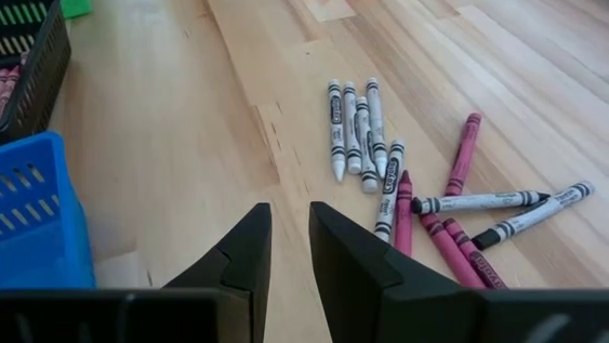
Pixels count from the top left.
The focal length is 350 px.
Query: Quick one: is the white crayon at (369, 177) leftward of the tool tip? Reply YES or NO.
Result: NO
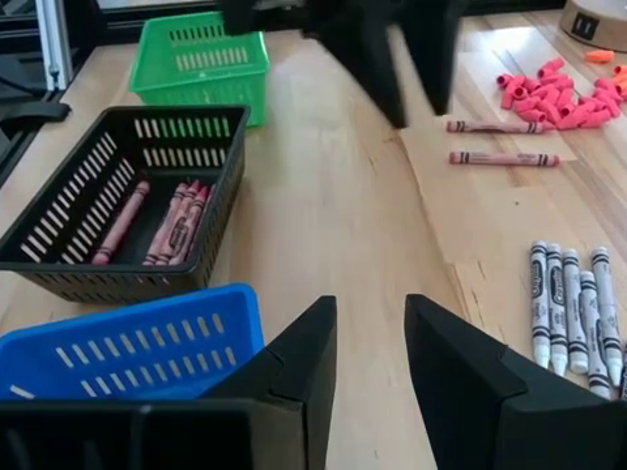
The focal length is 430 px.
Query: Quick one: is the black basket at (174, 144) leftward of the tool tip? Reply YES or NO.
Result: YES
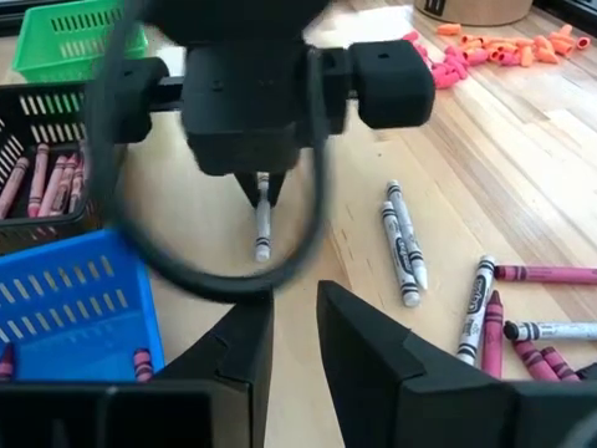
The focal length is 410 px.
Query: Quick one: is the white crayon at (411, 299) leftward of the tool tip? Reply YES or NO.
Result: NO
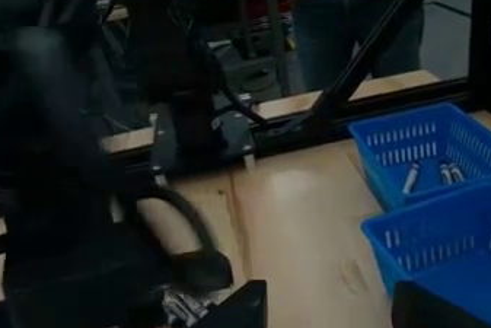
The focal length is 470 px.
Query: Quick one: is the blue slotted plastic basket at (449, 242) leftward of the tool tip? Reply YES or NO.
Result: NO
